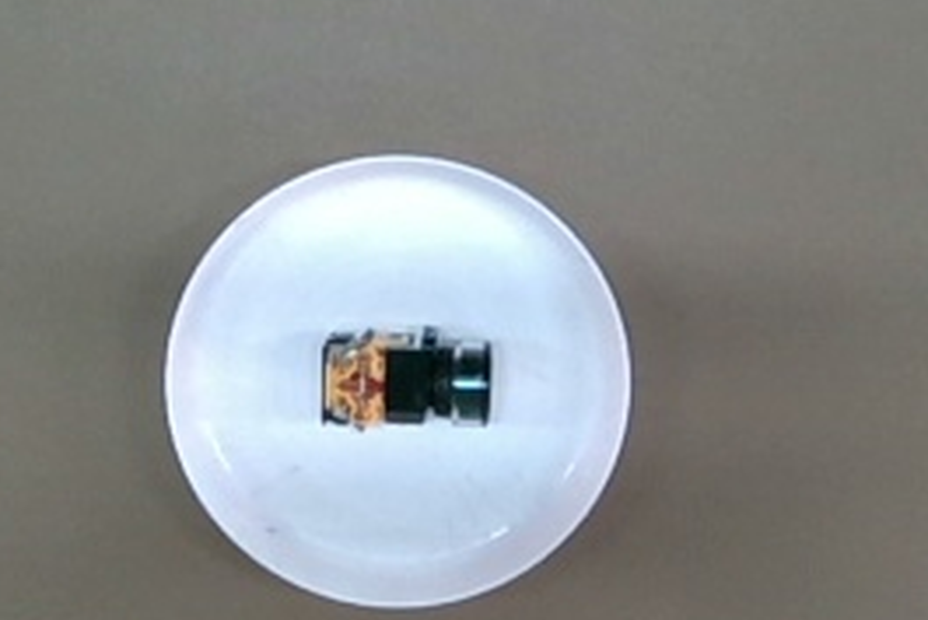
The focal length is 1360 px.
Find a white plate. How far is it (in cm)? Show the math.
Pixel: (257, 425)
Edges: (166, 381), (632, 381)
Span in the image = 632 - 166 = 466 px
Actual span ≈ 18.6 cm
Depth = focal length × actual span / span in the image = 1360 × 18.6 / 466 = 54.3 cm
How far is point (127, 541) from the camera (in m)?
0.57
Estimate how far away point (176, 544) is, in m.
0.57
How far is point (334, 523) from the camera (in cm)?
56.3
